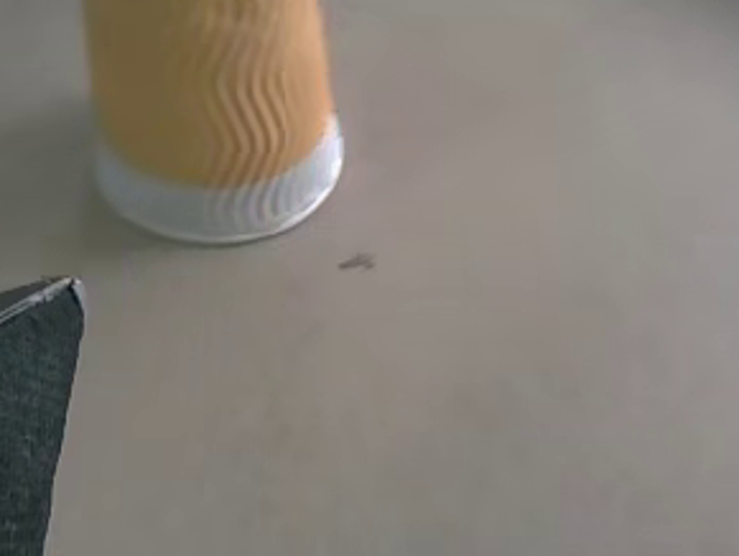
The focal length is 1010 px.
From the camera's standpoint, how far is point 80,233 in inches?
10.55

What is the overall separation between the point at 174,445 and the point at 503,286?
0.297 feet

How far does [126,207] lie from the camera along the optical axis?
10.52 inches

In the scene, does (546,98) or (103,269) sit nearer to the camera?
(103,269)

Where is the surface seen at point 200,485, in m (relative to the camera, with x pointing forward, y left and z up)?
(0.221, 0.037, -0.045)

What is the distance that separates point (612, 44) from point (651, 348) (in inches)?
4.67

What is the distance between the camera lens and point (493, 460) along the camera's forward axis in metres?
0.23

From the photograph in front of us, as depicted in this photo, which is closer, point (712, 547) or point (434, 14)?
point (712, 547)

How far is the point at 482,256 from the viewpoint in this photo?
26.4 cm

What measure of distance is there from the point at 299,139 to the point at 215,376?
0.207 feet

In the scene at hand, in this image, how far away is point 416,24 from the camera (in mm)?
324

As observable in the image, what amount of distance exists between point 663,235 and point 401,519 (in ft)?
0.35

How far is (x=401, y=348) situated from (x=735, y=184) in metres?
0.11

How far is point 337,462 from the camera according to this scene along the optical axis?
226 mm

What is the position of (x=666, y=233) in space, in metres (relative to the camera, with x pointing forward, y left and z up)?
(0.269, -0.079, 0.012)

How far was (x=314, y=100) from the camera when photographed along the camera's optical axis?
0.26m

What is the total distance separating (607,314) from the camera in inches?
9.93

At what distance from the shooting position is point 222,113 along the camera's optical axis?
0.776 ft

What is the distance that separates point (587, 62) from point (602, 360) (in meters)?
0.11

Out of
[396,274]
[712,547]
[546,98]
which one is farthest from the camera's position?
[546,98]

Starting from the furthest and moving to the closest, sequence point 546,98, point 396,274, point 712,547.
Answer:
point 546,98, point 396,274, point 712,547

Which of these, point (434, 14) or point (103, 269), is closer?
point (103, 269)

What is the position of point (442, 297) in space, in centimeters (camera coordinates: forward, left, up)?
(25.6, -1.8, -0.4)
